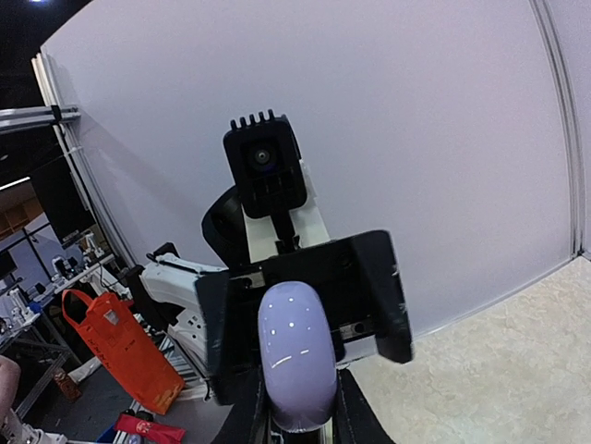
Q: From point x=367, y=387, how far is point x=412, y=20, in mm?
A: Best guess: 702 mm.
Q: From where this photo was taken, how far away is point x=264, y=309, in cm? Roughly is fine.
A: It's roughly 9 cm from the lens.
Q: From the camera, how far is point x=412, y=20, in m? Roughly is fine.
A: Maybe 0.46 m.
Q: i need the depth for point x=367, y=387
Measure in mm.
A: Approximately 560 mm.
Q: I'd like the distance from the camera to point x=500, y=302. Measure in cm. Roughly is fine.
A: Somewhere near 59 cm.
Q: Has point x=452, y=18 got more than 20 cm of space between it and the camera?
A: Yes
